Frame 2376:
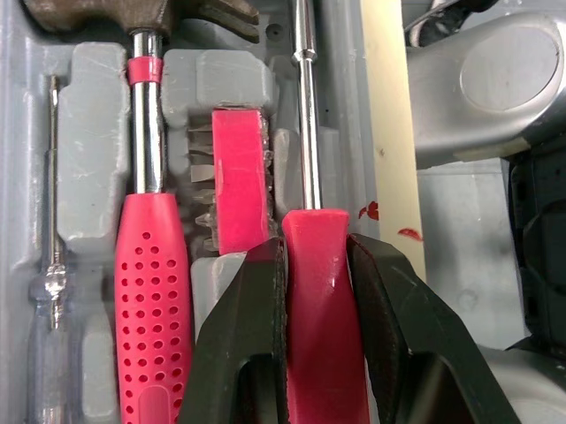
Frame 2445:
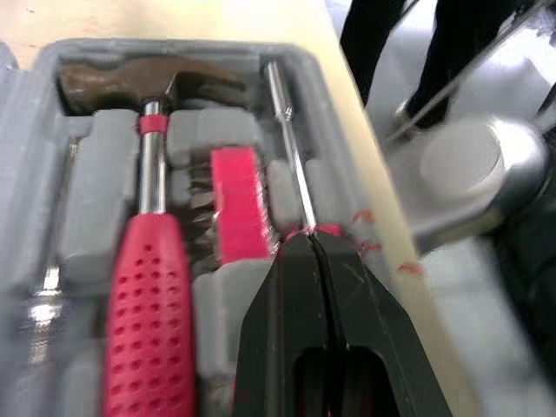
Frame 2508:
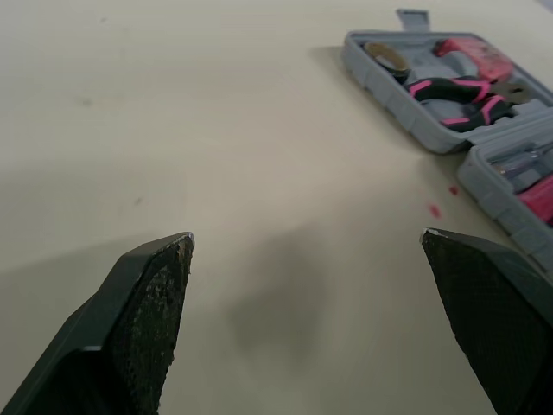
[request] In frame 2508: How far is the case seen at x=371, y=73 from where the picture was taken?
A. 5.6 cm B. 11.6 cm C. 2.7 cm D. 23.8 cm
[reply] D.
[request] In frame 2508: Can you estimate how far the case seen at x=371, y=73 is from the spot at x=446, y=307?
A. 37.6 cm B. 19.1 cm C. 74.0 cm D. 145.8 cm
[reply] B.
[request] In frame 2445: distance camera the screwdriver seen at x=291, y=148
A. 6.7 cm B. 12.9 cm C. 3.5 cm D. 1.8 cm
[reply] B.
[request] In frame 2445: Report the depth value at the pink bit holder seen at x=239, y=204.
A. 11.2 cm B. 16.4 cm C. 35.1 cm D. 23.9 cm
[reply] A.
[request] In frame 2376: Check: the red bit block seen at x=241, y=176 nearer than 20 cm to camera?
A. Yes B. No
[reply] A.
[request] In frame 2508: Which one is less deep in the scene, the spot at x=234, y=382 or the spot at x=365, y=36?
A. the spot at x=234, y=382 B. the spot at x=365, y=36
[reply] A.
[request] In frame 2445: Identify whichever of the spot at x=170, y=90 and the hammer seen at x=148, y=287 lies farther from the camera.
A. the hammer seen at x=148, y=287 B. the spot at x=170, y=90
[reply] B.
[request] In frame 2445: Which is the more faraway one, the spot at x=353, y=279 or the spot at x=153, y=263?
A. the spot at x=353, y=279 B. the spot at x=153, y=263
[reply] B.
